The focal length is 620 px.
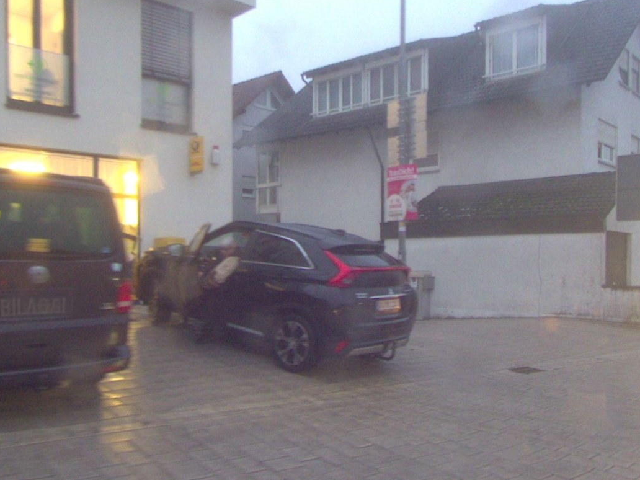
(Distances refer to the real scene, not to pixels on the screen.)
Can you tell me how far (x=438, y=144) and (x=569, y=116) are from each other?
4.49 m

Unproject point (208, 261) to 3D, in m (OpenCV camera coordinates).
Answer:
(-1.56, 0.29, 8.50)

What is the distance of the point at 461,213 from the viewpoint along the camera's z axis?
18.2 meters

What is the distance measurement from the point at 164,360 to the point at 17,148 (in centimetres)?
580

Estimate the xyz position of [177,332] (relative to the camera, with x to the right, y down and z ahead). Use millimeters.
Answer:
(-1990, 1234, 8427)

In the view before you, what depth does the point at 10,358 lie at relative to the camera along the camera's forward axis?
4567mm

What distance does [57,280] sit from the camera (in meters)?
4.85

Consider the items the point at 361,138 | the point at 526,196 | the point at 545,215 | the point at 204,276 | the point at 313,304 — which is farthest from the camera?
the point at 361,138

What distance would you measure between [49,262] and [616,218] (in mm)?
14788

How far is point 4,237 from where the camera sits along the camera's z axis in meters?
4.53

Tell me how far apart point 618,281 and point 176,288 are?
1269 centimetres

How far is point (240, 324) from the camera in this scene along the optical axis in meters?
7.69

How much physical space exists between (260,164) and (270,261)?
2124 centimetres

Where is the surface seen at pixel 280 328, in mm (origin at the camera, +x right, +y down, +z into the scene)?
(-483, 1026, 7341)

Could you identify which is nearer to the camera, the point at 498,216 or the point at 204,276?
the point at 204,276

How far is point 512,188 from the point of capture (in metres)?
19.1

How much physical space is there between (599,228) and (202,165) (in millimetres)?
9813

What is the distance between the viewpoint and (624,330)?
13178mm

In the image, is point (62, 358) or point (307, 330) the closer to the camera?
point (62, 358)

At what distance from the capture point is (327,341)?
6887 millimetres

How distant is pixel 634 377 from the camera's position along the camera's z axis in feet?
27.3

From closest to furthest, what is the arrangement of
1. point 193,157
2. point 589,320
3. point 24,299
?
point 24,299
point 193,157
point 589,320

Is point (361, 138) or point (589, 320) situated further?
point (361, 138)
